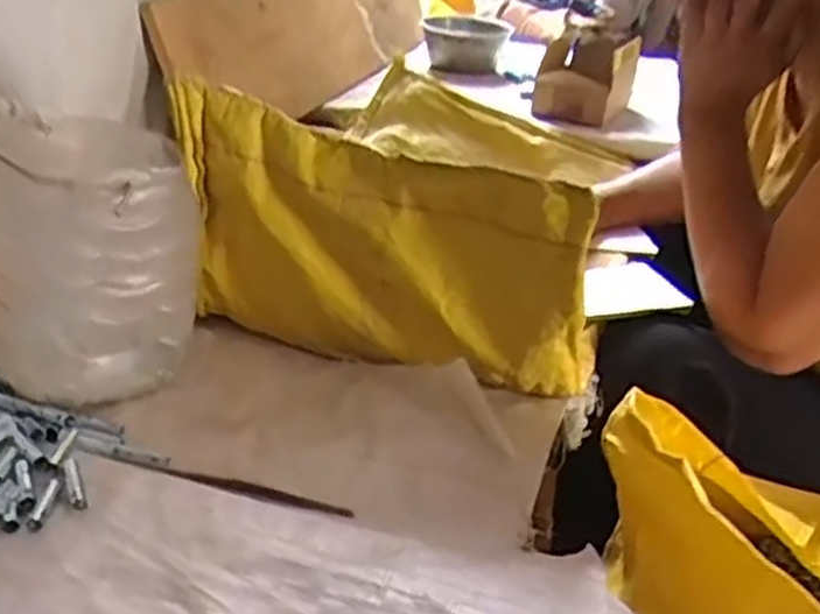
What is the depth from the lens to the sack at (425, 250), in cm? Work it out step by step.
Edges: (170, 83), (623, 170)
Actual span across the view: about 35.7 cm
Span in pixels = sqrt((623 - 170)^2 + (170 - 83)^2) = 461 px
Focal length: about 880 px
Distance = focal length * actual span / span in pixels = 880 * 35.7 / 461 = 68.1 cm
